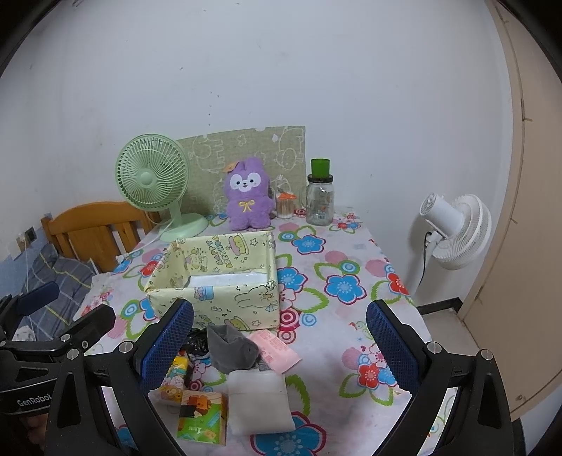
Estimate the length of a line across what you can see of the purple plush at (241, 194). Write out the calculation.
Physical size ≈ 12.3 cm
Opposite edges: (226, 196), (267, 191)
Size in the image = √((267 − 226)² + (196 − 191)²) = 41 px
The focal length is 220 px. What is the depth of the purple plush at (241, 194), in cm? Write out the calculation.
Distance = focal length × physical size ÷ size in the image = 220 × 12.3 ÷ 41 = 66.0 cm
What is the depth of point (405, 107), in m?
0.550
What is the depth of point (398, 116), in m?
0.570
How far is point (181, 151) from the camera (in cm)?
46.7
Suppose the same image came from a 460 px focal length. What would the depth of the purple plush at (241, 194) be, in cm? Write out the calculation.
Distance = focal length × physical size ÷ size in the image = 460 × 12.3 ÷ 41 = 138.0 cm
